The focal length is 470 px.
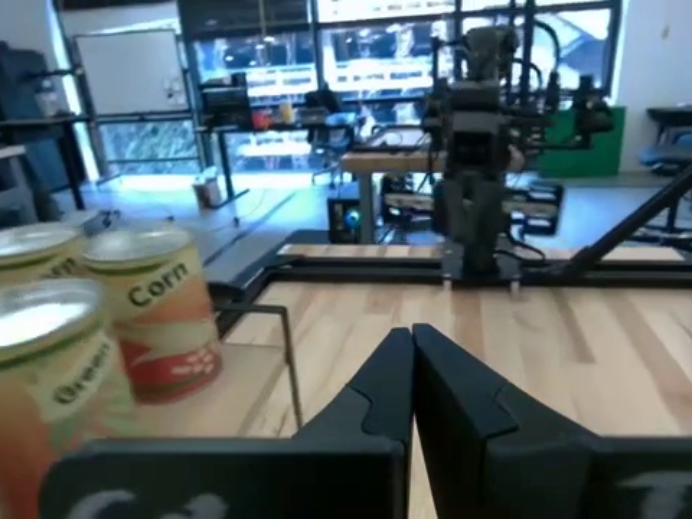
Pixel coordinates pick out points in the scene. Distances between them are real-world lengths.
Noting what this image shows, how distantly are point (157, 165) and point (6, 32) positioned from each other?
1.56 m

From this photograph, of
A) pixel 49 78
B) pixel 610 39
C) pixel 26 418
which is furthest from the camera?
pixel 610 39

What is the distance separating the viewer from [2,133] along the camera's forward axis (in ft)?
11.45

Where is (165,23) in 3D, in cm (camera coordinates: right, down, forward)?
(-171.9, -224.6, 451.8)

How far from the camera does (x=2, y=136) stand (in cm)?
348.8

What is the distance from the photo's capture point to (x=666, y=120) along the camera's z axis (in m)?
4.35

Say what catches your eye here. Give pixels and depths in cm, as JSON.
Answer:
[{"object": "cans", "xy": [146, 312], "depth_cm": 27.4}]

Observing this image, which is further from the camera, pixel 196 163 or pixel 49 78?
pixel 196 163

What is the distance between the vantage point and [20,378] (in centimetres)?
18.3

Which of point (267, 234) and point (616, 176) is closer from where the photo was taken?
point (267, 234)

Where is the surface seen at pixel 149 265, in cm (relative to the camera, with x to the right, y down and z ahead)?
(-11.0, 0.4, 26.7)

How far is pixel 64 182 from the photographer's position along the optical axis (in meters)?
4.23

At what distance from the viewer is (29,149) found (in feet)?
12.71

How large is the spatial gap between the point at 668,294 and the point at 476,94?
459mm

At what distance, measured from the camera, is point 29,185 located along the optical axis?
3.62 metres

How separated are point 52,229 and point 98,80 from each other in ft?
16.71

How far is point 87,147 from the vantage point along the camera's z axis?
4806 millimetres

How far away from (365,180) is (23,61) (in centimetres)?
340.4
